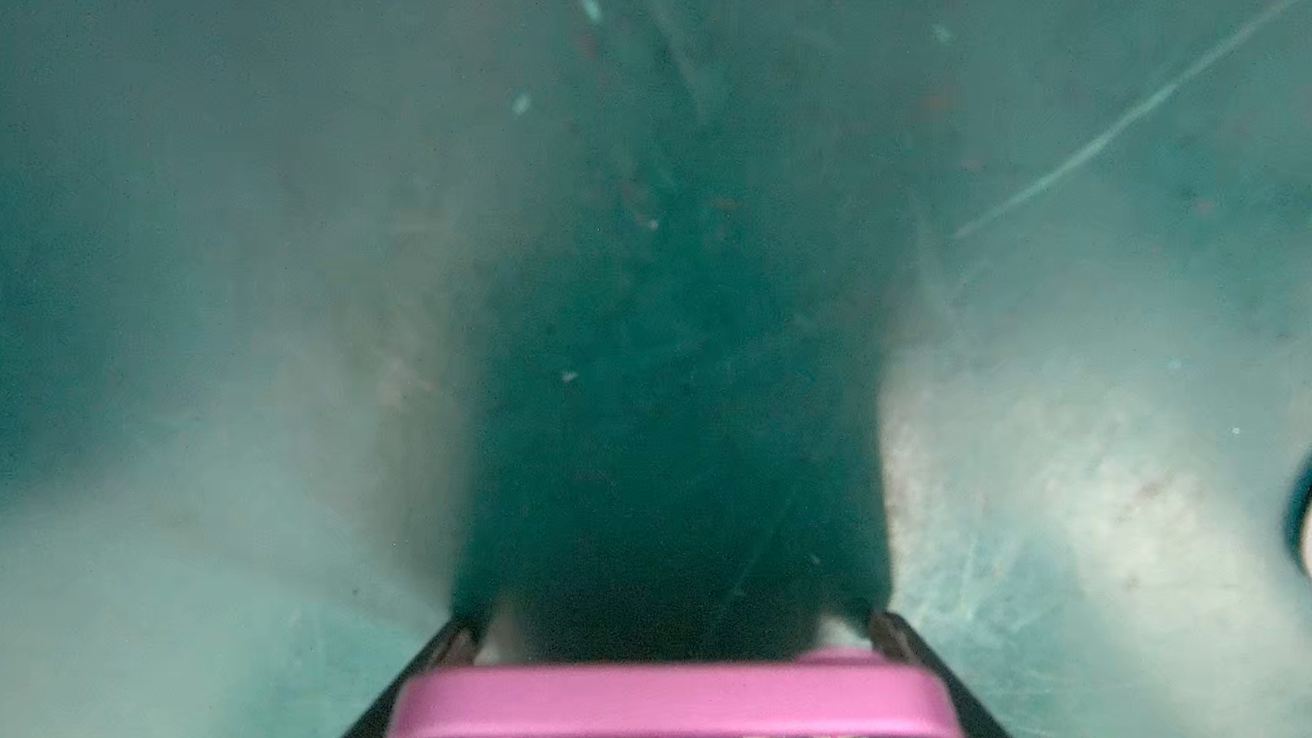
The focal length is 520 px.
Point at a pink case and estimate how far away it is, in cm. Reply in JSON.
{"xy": [834, 694], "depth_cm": 6.3}
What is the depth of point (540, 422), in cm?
7.2
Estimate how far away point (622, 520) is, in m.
0.081
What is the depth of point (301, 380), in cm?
6.7
